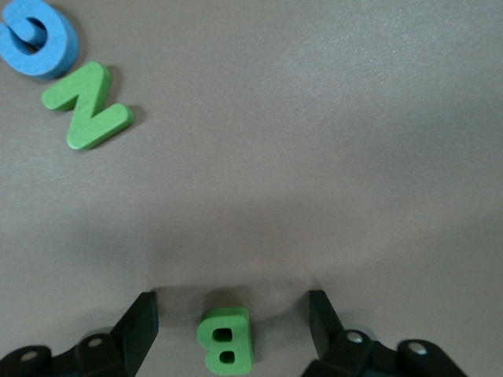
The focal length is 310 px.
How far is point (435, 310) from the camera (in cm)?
14.5
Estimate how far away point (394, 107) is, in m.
0.134
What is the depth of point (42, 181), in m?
0.147
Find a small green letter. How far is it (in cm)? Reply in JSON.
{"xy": [224, 334], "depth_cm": 14.8}
